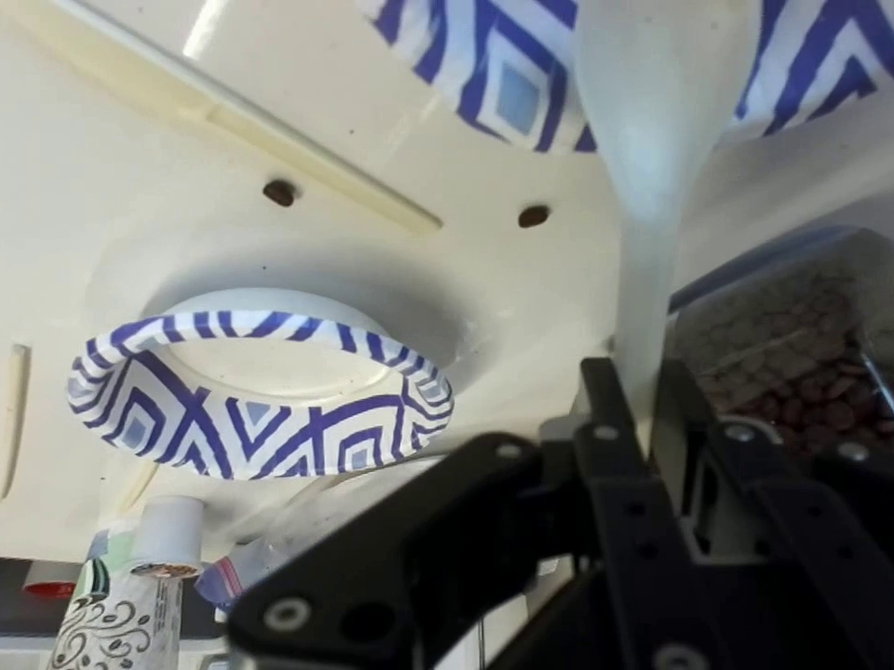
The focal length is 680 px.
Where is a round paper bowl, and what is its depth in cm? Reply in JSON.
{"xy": [185, 424], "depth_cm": 32.0}
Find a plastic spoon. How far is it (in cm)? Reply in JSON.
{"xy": [665, 49], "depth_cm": 14.0}
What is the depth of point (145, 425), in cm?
30.3
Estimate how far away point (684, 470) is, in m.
0.139
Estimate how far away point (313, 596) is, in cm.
8.6
